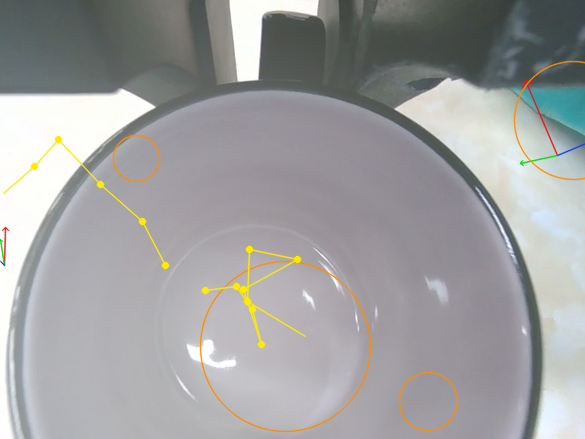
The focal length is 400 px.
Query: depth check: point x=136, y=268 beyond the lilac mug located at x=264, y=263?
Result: No.
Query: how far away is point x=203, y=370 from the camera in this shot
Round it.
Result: 5 inches.
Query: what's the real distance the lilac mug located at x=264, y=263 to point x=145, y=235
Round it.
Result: 2 inches.
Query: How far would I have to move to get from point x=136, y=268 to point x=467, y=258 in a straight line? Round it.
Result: 3 inches.
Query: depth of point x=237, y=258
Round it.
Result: 5 inches.
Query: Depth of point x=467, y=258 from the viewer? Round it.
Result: 3 inches.
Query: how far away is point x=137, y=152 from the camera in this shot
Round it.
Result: 3 inches.
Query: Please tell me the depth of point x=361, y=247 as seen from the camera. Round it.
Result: 5 inches.
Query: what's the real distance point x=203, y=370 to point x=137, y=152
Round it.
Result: 3 inches.
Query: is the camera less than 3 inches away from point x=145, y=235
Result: No.
